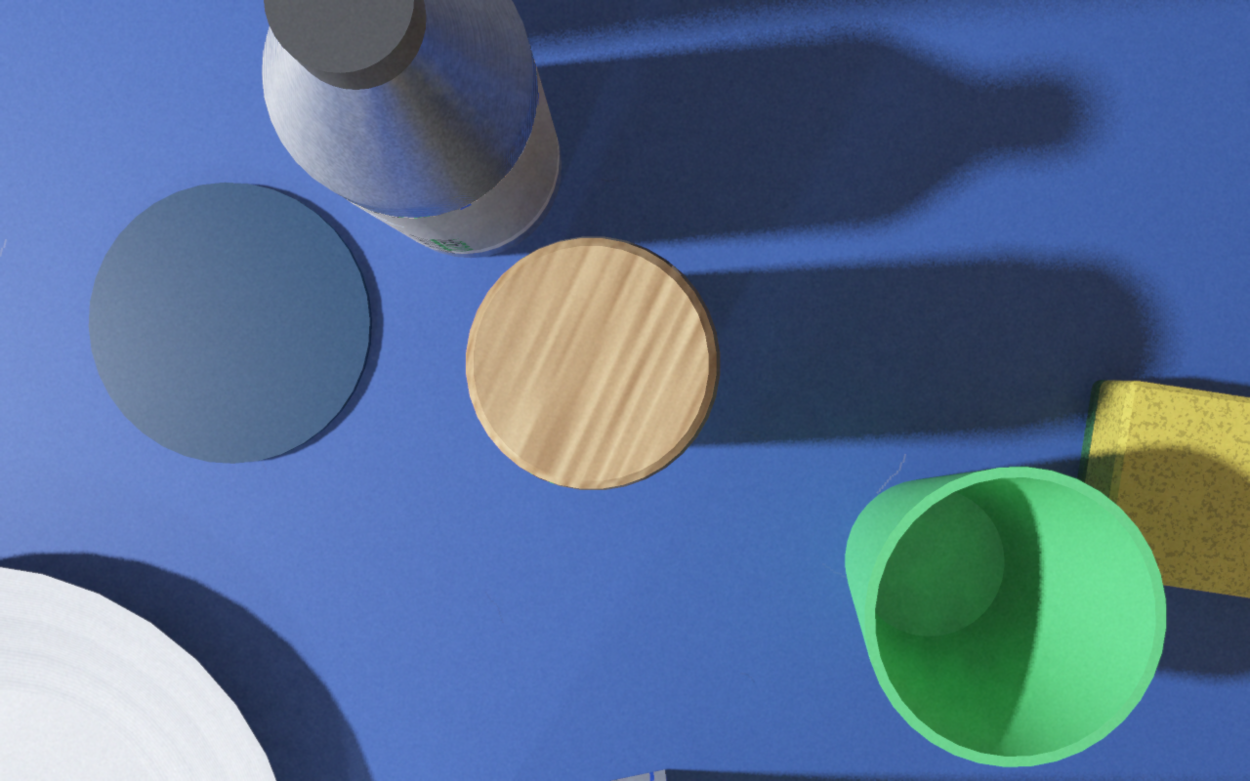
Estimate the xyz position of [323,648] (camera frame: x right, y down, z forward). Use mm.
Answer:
(-112, 96, 394)

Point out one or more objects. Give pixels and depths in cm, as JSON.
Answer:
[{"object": "bottle", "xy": [417, 114], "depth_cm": 24.1}, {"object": "coaster", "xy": [229, 322], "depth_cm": 38.7}]

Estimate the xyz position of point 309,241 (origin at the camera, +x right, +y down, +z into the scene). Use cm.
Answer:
(-11.5, -5.4, 38.6)

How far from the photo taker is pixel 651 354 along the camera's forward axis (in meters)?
0.24

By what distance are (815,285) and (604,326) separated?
167 millimetres

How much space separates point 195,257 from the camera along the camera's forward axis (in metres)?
0.39

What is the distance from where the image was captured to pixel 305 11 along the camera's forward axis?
21.1 cm

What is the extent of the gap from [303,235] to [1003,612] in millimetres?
287

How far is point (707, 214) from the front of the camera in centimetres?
39.0

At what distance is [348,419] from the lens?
39.2 centimetres

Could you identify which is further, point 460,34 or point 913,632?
point 913,632

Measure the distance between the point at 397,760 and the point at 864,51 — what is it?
314 millimetres

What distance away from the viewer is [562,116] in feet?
1.28

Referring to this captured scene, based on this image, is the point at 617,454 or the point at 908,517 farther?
the point at 908,517

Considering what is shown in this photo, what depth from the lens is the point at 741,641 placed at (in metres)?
0.39

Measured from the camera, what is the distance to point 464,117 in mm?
250

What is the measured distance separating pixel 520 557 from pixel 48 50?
254 millimetres
